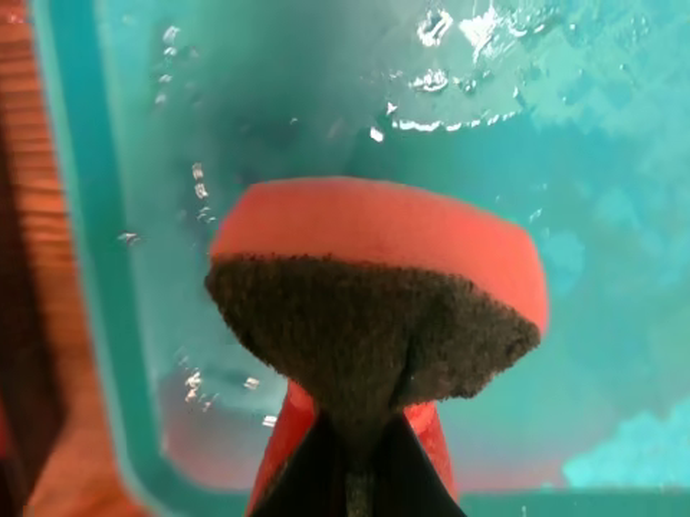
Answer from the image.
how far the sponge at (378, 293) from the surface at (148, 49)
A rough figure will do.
approx 0.13 m
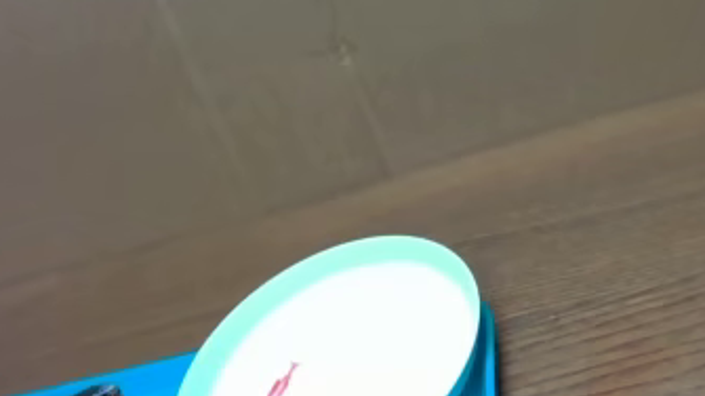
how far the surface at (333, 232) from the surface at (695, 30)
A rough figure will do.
approx 0.36 m
